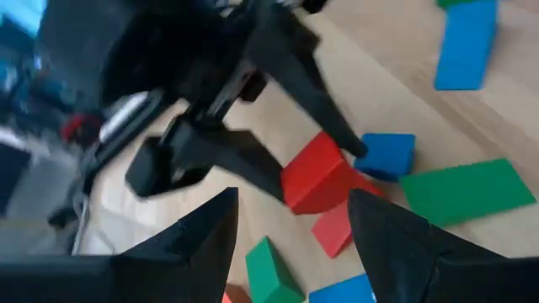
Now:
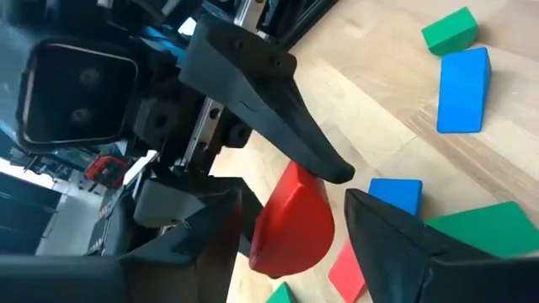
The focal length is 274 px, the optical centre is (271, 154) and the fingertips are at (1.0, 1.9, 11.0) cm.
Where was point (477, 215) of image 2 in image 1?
[468, 171]
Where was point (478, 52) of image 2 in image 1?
[488, 2]
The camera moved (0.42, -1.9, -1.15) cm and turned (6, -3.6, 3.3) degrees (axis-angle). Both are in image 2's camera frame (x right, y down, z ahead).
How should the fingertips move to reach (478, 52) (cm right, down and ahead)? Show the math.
In image 1: (488, 2)
Lens distortion: small
Corrected for the turn = (488, 2) rotated by (-6, 3.6, -3.3) degrees = (496, 19)
Parallax in y = 19 - 52 = -33 px
Pixels from centre = 19 - 154 = -135 px
Depth = (focal length × move down - pixels from centre × move ahead) / parallax = (274 × (-1.9) - (-135) × (-1.15)) / (-33) = (-520.6 - 155.25) / (-33) = -675.85 / (-33) = 20.5 cm
Right of the camera ≈ 15.7 cm
Down from the camera ≈ -7.8 cm
From the fingertips = (right, down, depth) - fingertips = (15.7, -7.8, 20.5) - (1.0, 1.9, 11.0) = (14.7, -9.7, 9.5) cm
If I closed now, would that point be between the fingertips? no
